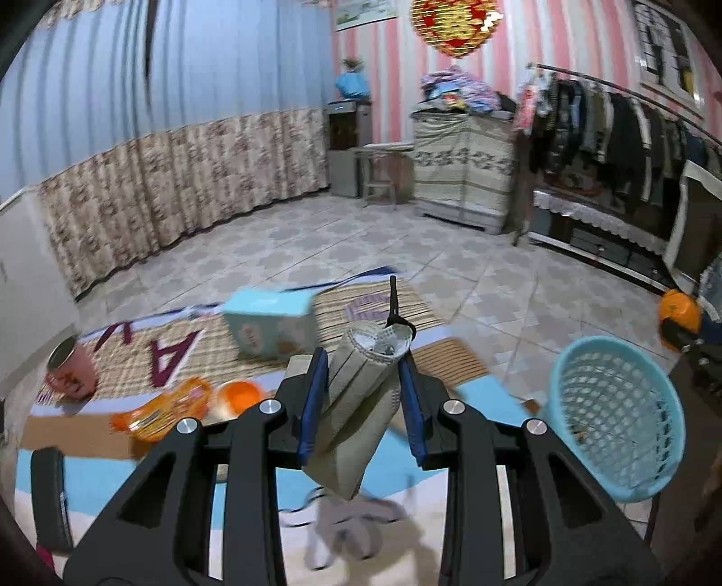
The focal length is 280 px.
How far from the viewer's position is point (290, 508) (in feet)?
0.56

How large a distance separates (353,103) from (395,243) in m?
1.57

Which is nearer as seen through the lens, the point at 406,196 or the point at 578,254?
the point at 578,254

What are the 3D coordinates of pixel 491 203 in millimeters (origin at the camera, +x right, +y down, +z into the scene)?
(938, -595, 1787)

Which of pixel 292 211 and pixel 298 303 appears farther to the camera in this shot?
pixel 292 211

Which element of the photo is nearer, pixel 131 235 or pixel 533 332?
pixel 533 332

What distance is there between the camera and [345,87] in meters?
2.23

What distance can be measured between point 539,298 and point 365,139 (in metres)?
2.19

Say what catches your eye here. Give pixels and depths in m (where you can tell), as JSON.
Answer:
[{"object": "pink mug", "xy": [70, 374]}, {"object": "teal box", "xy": [271, 325], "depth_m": 0.299}, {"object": "light blue mesh basket", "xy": [632, 451]}, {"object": "orange snack wrapper", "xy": [163, 408], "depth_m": 0.232}, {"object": "folded grey face mask", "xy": [357, 419], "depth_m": 0.104}, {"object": "cartoon tablecloth", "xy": [479, 392], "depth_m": 0.268}]

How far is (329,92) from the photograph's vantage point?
96.97 inches

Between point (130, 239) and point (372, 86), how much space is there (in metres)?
2.63

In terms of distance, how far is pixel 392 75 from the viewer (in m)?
2.13

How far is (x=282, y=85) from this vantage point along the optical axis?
2.08 meters

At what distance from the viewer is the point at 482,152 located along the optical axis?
1.64 metres

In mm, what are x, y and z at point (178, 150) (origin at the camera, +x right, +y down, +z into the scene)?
(-1446, -1077, 1662)

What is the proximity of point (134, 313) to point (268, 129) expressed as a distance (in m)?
1.98

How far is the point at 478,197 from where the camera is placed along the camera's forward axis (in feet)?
5.98

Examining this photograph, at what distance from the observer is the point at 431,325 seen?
36.4 centimetres
